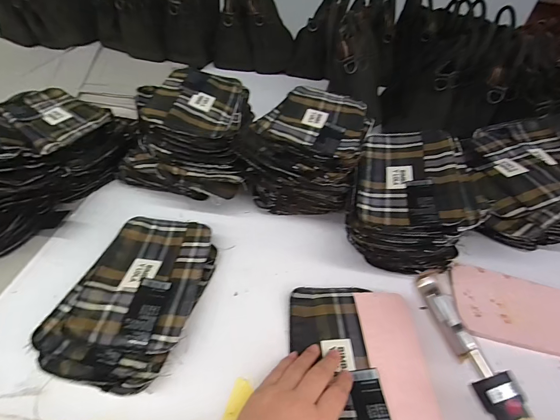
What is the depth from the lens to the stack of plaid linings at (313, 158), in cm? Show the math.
Edges: (239, 150), (361, 150)
Real size across the view: about 21.0 cm
Apparent size = 361 - 239 = 122 px
Focal length: about 320 px
Distance from the camera = focal length * real size / apparent size = 320 * 21.0 / 122 = 55.1 cm
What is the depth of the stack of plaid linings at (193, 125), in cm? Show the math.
Edges: (203, 71), (176, 194)
Real size across the view: about 22.2 cm
Apparent size = sqrt((203 - 176)^2 + (194 - 71)^2) = 126 px
Distance from the camera = focal length * real size / apparent size = 320 * 22.2 / 126 = 56.4 cm
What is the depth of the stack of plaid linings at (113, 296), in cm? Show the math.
Edges: (206, 224), (72, 381)
Real size across the view: about 26.1 cm
Apparent size = sqrt((206 - 72)^2 + (381 - 224)^2) = 206 px
Distance from the camera = focal length * real size / apparent size = 320 * 26.1 / 206 = 40.5 cm
